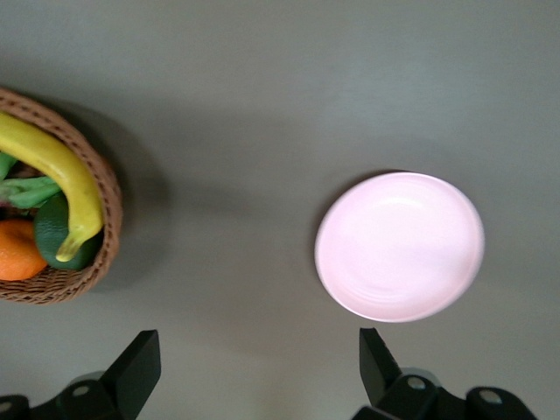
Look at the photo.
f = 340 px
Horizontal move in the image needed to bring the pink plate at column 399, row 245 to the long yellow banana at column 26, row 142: left.
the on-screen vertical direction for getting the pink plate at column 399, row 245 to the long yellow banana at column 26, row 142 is up
